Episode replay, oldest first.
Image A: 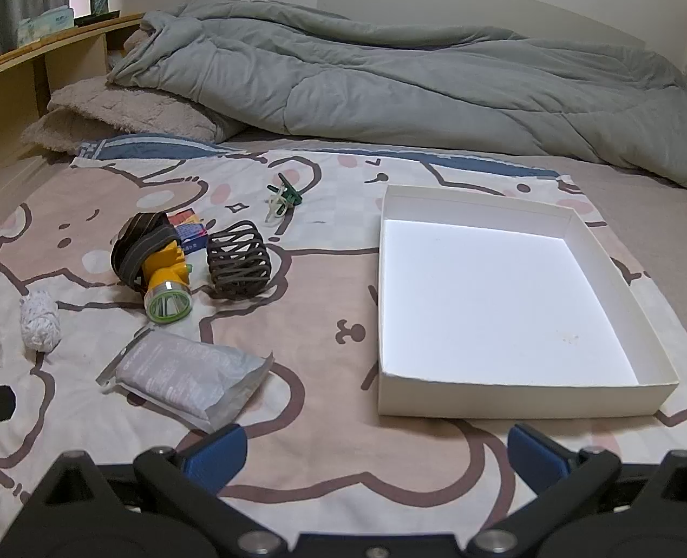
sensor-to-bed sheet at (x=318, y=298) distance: 16 in
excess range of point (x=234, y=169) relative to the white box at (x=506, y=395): 15 in
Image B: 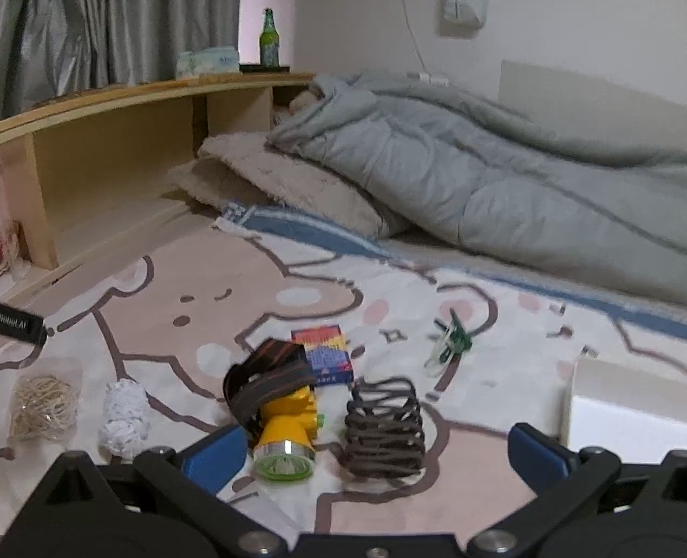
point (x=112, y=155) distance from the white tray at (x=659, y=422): 48 in
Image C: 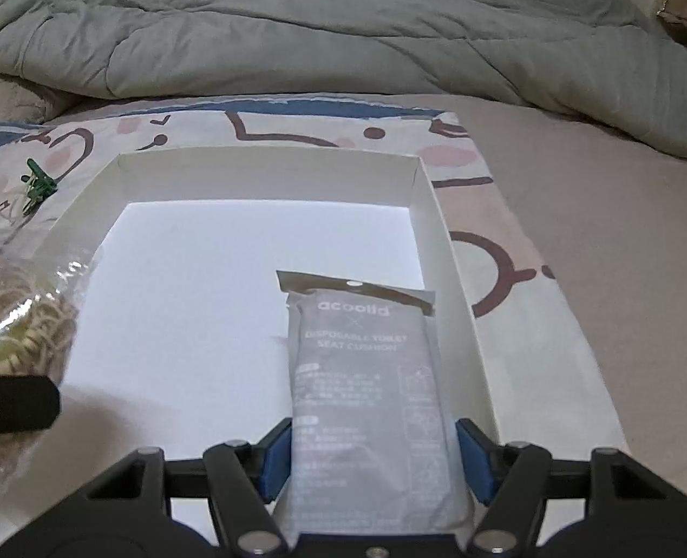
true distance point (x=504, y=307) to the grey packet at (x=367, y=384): 6 in
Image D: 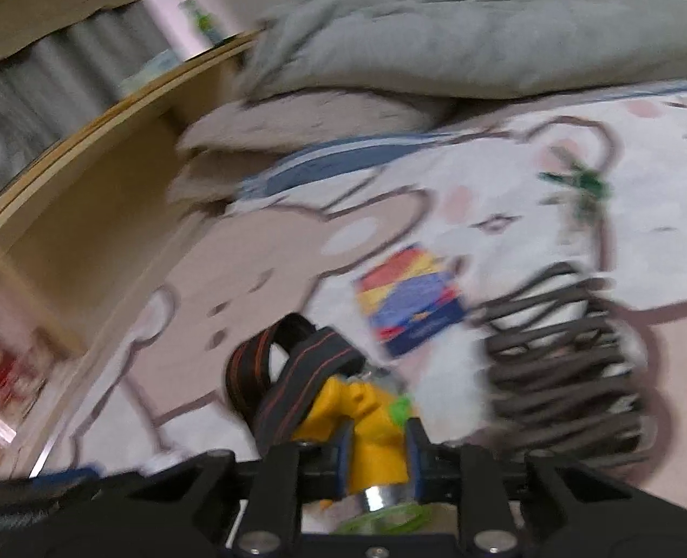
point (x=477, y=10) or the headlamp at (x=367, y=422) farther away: point (x=477, y=10)
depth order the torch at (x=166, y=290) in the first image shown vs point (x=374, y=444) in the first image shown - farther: the torch at (x=166, y=290) in the first image shown
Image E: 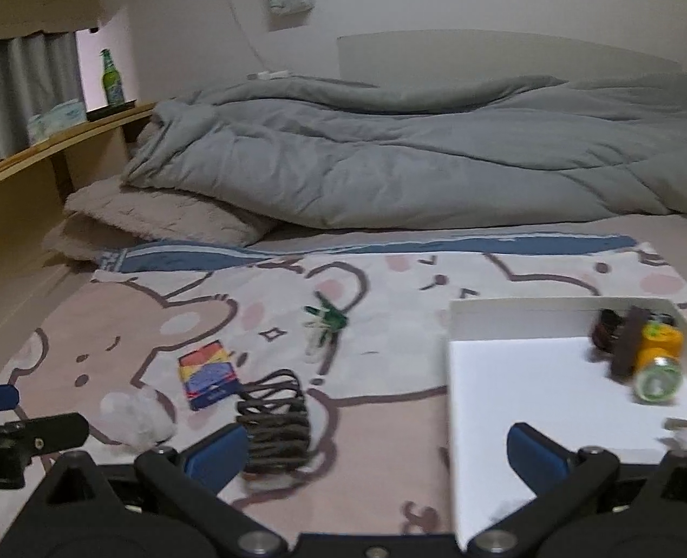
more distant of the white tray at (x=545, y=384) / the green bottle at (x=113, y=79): the green bottle
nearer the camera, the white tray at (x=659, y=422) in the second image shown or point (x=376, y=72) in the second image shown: the white tray at (x=659, y=422) in the second image shown
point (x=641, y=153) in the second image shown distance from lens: 31 in
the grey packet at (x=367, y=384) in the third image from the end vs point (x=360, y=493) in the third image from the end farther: the grey packet at (x=367, y=384) in the third image from the end
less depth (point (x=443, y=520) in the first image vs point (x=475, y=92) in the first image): point (x=443, y=520) in the first image
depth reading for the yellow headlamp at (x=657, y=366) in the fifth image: 11 in
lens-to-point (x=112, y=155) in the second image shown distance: 35 in
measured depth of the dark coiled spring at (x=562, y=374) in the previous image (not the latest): 5 in
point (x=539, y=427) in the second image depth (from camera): 13 in
